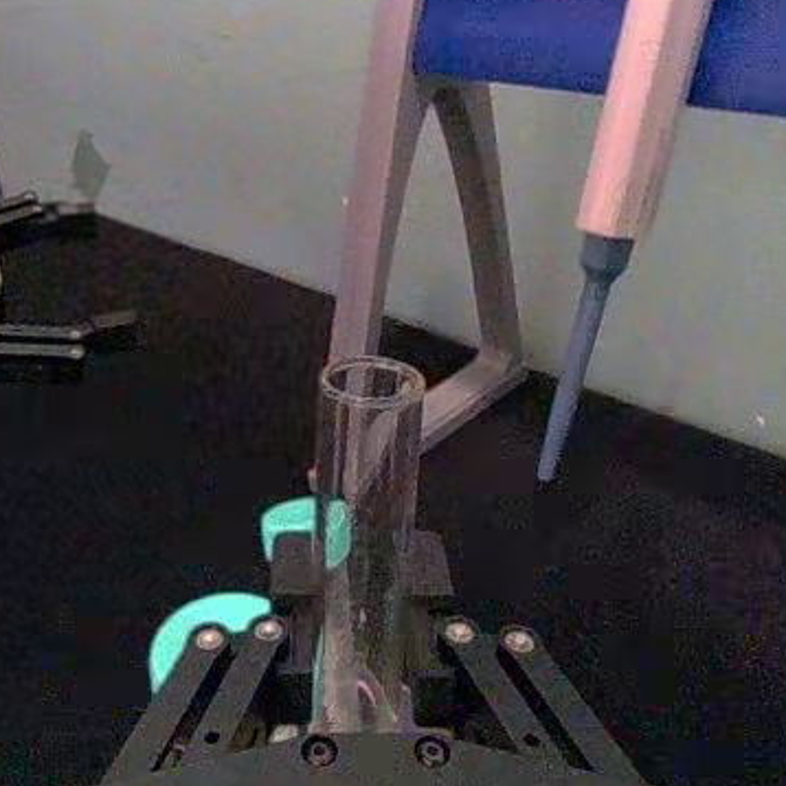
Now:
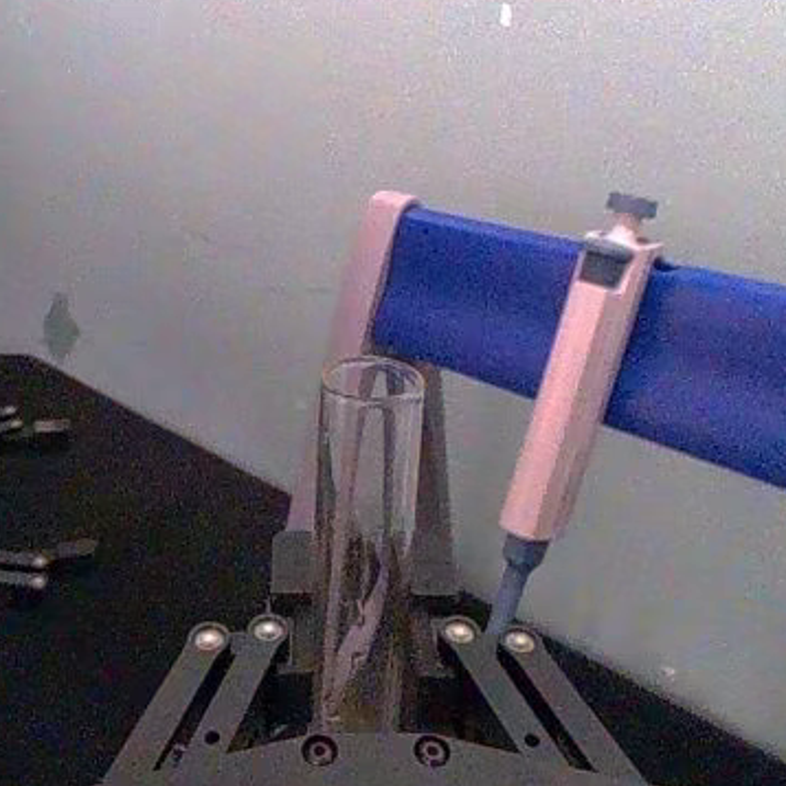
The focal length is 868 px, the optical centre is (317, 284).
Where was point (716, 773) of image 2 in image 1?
out of view
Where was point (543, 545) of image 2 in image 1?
[627, 245]
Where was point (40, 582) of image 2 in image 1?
[77, 353]
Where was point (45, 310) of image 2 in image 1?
[70, 153]
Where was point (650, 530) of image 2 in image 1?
[735, 270]
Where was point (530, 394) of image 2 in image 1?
[597, 88]
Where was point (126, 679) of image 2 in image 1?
[186, 471]
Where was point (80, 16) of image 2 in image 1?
out of view
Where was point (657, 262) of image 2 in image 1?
out of view
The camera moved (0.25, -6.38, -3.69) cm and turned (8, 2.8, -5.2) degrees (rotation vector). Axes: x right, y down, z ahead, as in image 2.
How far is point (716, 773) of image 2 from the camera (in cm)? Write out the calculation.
In image 1: out of view, so can't triangulate
Depth ~ 43.2 cm
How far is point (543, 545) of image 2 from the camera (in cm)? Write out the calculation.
In image 1: (627, 245)
Lens distortion: small
Without the rotation = (627, 245) rotated by (-8, -2.8, 5.2) degrees = (578, 392)
Parallax in y = 392 - 545 = -153 px
Pixels from centre = 392 - 284 = 108 px
Depth = (focal length * move down - pixels from centre * move ahead) / parallax = (868 * (-6.38) - 108 * (-3.69)) / (-153) = (-5537.84 - (-398.52)) / (-153) = -5139.32 / (-153) = 33.6 cm
